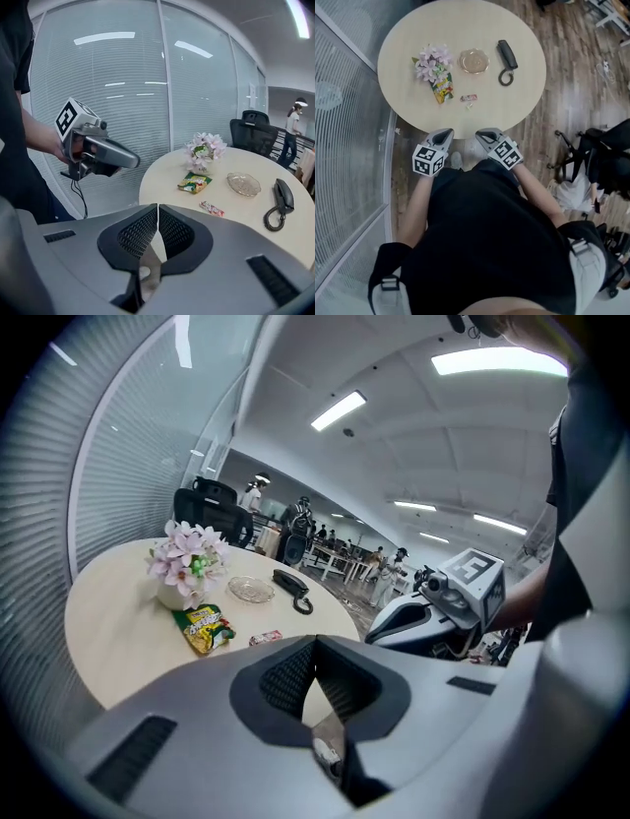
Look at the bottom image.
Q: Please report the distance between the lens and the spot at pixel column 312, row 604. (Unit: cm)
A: 60.0 centimetres
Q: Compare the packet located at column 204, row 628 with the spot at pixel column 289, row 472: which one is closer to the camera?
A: the packet located at column 204, row 628
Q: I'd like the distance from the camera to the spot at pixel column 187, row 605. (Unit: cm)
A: 22.9 centimetres
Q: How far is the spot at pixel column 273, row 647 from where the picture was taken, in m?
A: 0.084 metres
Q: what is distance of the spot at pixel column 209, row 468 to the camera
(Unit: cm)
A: 172.5 centimetres
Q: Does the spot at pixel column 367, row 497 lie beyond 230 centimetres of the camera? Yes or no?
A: yes
